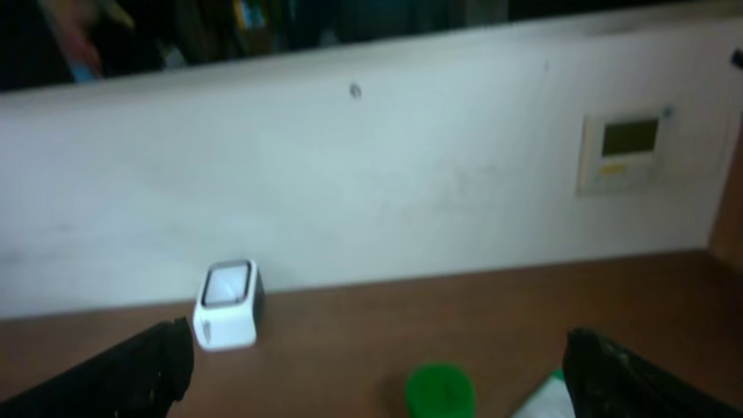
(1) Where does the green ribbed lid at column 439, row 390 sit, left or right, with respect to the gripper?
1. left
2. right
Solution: 2
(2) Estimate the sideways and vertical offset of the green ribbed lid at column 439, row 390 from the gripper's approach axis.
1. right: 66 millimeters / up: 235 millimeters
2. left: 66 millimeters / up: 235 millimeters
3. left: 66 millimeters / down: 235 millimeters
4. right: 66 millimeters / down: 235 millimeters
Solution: 4
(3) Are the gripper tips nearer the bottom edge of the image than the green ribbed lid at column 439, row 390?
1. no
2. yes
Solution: 1
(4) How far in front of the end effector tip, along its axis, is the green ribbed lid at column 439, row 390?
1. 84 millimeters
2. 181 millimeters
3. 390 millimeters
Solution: 2
